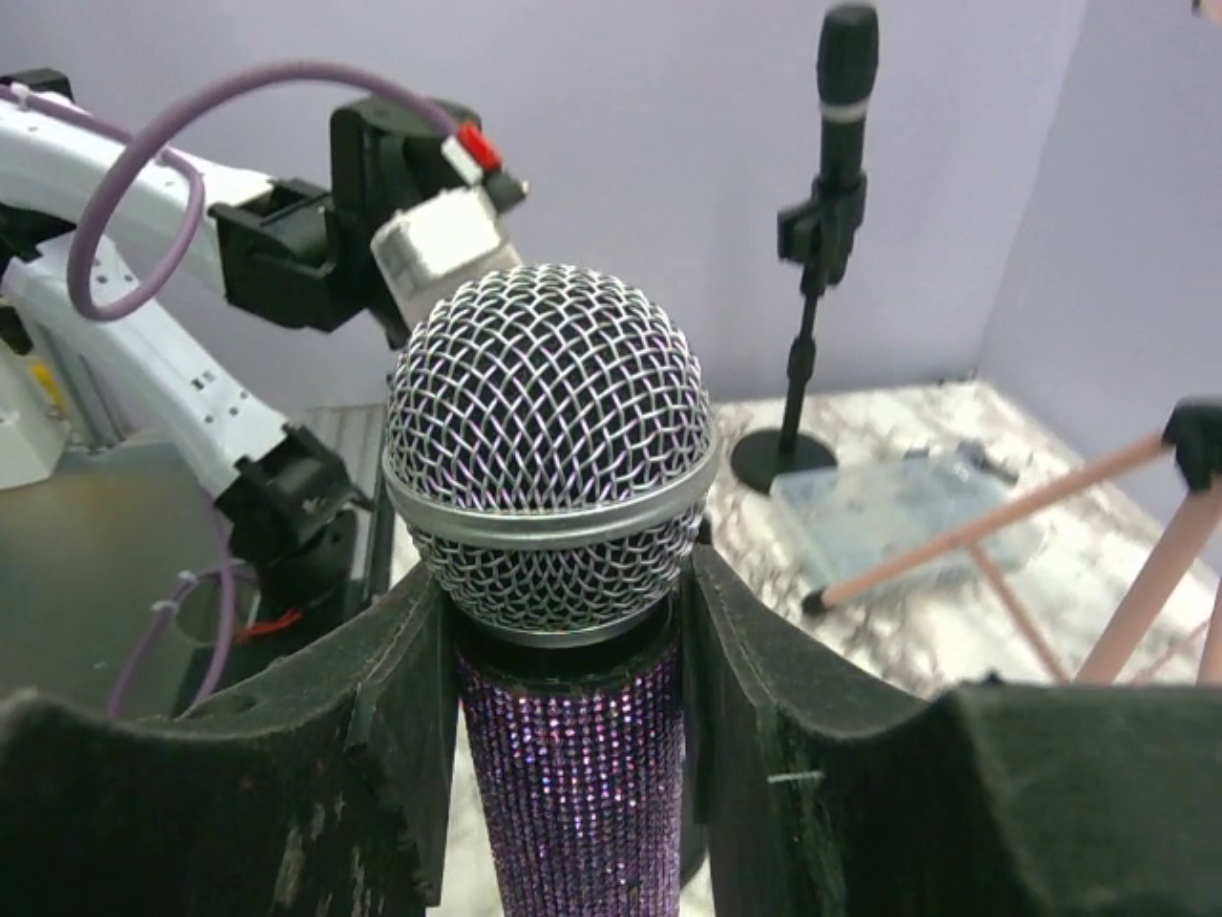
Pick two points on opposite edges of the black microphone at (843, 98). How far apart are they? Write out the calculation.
Actual span: about 3.5 cm
Edge pixels: (821, 98), (869, 98)
Apparent span = 869 - 821 = 48 px
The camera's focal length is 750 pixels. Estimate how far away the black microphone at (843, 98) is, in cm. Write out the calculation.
Depth = focal length * actual span / apparent span = 750 * 3.5 / 48 = 54.7 cm
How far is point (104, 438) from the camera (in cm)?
79.9
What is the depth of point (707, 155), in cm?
76.2
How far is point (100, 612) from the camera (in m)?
0.613
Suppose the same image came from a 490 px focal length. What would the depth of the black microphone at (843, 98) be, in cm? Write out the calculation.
Depth = focal length * actual span / apparent span = 490 * 3.5 / 48 = 35.7 cm
